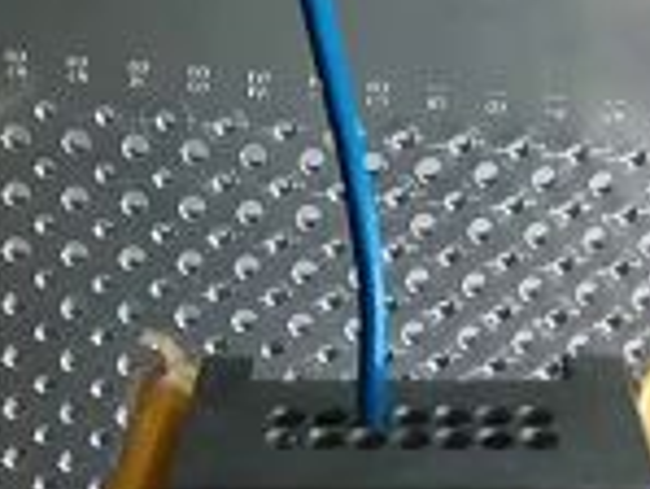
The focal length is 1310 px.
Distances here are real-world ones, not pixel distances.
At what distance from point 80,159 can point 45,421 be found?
0.10 m

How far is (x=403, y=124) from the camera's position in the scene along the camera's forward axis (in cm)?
44.1

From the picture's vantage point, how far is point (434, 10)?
42.8 cm

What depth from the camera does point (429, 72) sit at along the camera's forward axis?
0.43m

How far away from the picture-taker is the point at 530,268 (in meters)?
0.46

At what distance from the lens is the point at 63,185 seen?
0.45m

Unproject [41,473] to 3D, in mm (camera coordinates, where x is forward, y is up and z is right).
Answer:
(486, -84, -103)

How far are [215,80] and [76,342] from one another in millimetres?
107

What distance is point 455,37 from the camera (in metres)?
0.43

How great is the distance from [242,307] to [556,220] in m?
0.11

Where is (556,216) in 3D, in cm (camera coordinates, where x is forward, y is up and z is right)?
(44.9, 1.0, 8.0)

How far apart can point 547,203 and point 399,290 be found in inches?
2.36

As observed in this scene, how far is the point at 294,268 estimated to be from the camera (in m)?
0.46

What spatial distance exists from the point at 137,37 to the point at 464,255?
0.436 feet

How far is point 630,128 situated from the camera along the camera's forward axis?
1.438 ft

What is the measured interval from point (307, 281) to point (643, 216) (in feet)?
0.39

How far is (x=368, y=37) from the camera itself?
432mm

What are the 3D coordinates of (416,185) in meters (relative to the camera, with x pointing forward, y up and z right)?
(0.447, 0.020, 0.031)
